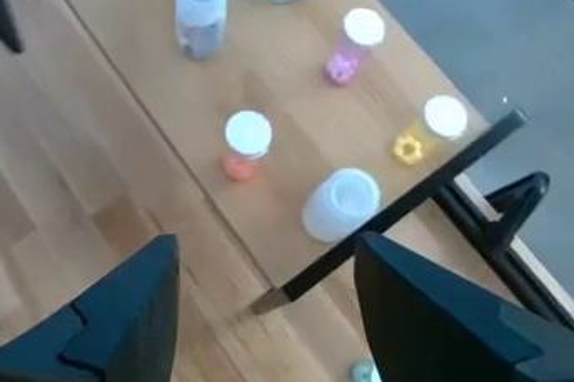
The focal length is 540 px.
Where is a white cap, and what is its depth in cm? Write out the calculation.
Pixel: (444, 110)
Edges: (424, 117), (468, 117)
Apparent size = 468 − 424 = 44 px
Real size ≈ 2.7 cm
Depth = focal length × real size ÷ apparent size = 540 × 2.7 ÷ 44 = 33.1 cm
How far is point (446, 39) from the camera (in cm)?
158.9
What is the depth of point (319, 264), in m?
0.32
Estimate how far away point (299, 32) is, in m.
0.41
